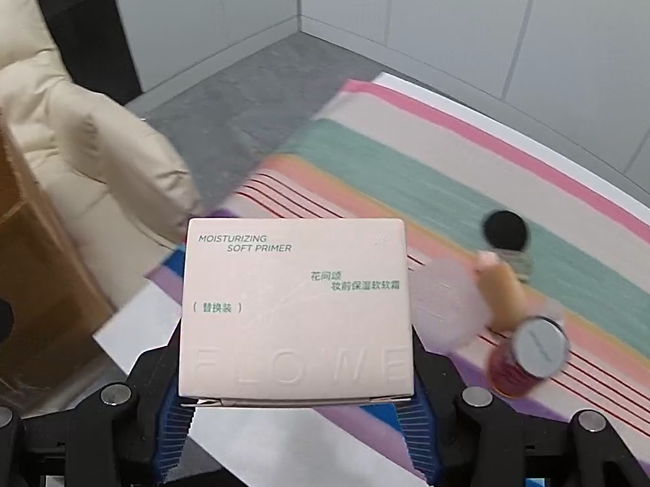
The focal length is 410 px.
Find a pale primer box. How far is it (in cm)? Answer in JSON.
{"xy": [295, 309], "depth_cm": 8.4}
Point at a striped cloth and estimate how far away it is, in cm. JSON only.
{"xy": [376, 153], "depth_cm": 49.2}
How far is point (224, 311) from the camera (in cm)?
8.3
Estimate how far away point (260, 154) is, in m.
1.17
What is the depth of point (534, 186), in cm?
45.1
